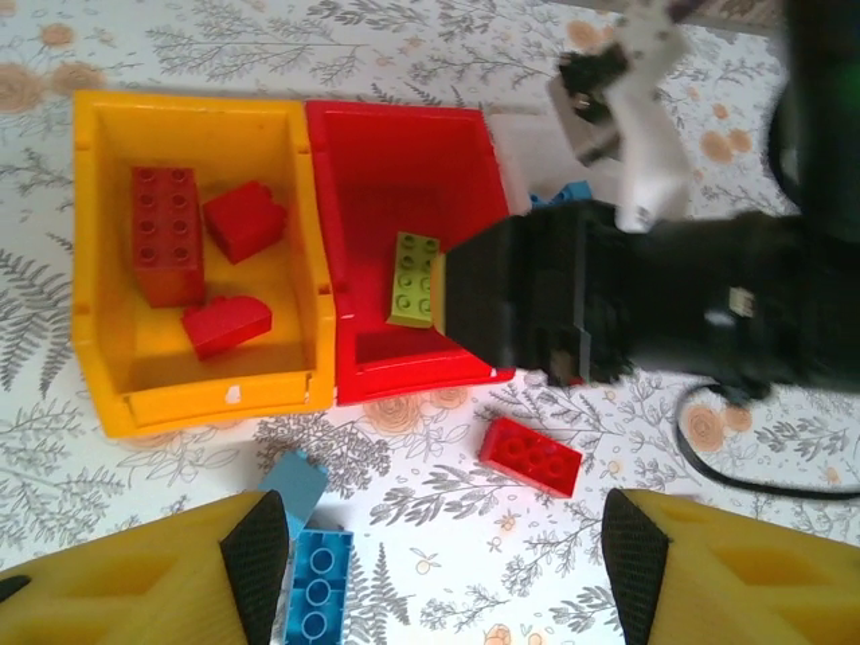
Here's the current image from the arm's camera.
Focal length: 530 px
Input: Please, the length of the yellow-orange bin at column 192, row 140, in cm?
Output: Estimated 18.1 cm.
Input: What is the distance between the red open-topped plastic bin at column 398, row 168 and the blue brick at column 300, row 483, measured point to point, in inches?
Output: Roughly 9.0 in.
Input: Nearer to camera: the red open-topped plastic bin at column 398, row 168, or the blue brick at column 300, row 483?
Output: The blue brick is closer.
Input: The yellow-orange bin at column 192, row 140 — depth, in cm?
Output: That's 30.8 cm.
